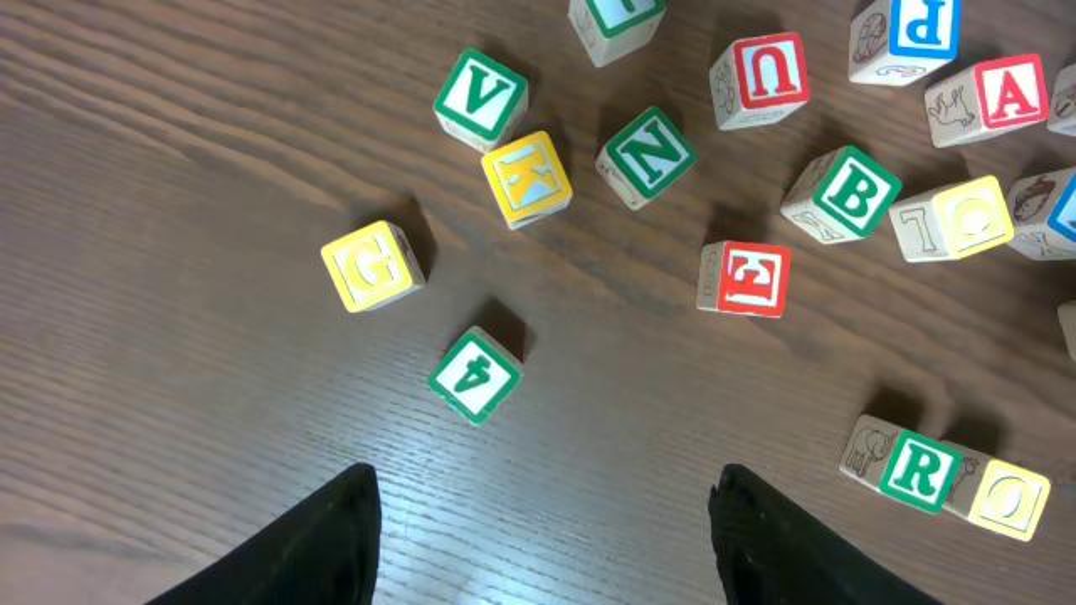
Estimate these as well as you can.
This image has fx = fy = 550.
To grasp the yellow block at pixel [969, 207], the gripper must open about 0.029 metres.
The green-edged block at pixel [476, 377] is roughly 0.029 metres across.
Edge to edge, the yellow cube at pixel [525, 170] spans 0.030 metres.
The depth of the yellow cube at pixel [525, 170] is 0.226 metres.
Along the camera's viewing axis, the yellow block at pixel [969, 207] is 0.232 metres out.
